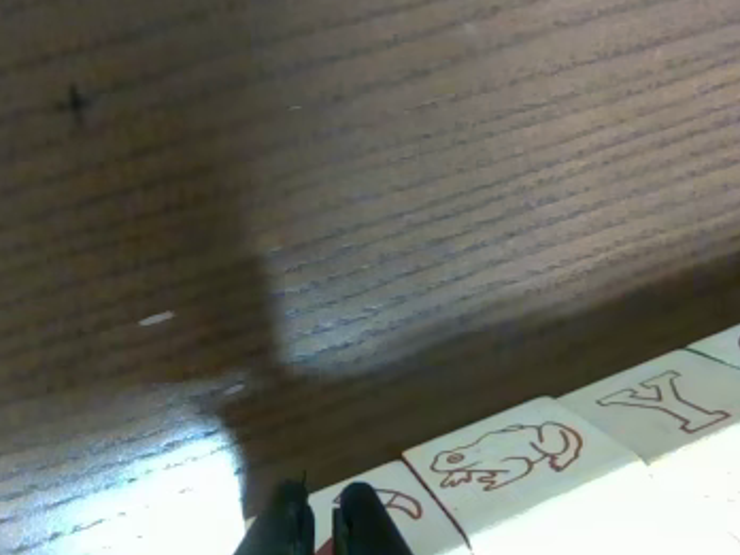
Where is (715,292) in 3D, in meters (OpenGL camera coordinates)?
(0.068, -0.003, -0.141)

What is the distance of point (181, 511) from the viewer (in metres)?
0.12

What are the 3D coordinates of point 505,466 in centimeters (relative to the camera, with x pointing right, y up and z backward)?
(2.1, -3.0, -11.1)

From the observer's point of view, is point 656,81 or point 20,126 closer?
point 20,126

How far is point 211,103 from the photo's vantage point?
106 millimetres

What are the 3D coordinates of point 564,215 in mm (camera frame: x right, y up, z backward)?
(35, 11, -128)

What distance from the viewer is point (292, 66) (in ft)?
0.36

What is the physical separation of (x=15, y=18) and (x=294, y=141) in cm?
4.4

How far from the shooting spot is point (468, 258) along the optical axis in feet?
0.41

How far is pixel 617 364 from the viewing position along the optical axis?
137 mm

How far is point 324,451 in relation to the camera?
122mm

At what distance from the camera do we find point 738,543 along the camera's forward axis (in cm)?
11.1

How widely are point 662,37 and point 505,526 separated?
9.0cm

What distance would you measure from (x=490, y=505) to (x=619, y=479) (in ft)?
0.06

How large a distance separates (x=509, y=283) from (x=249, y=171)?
0.05m

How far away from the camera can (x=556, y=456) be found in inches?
4.33

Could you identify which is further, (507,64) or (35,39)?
(507,64)

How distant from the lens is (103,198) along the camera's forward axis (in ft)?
0.34

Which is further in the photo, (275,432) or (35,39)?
(275,432)

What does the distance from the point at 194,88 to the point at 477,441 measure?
0.245 ft

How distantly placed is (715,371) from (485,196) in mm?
50
